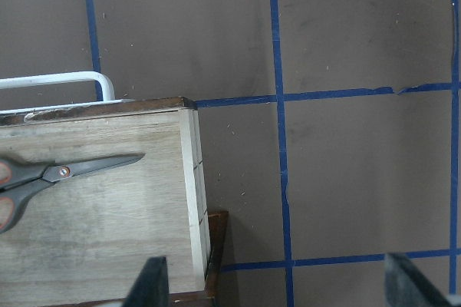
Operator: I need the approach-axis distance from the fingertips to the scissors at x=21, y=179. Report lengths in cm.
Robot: 20.3 cm or so.
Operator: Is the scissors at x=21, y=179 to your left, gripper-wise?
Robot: yep
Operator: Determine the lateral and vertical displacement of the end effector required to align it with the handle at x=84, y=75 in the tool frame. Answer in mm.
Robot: Go 166 mm left and 95 mm up.
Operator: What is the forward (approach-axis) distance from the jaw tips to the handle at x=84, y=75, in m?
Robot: That'd be 0.184 m.
